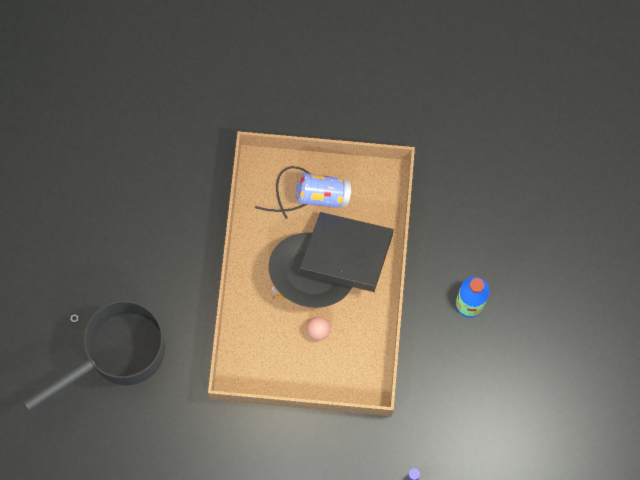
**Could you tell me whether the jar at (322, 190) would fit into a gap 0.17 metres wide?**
Yes

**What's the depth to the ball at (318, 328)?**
Around 3.6 metres

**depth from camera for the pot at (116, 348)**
Around 3.6 metres

